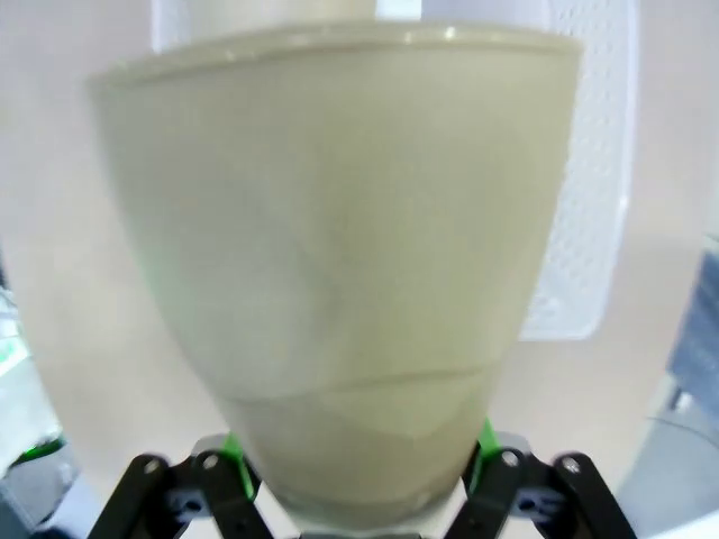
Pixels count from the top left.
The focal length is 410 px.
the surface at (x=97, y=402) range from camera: 13 inches.
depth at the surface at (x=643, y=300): 10 inches.
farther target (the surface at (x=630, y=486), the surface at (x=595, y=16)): The surface at (x=630, y=486).
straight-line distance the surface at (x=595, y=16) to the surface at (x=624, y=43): 1 inch.
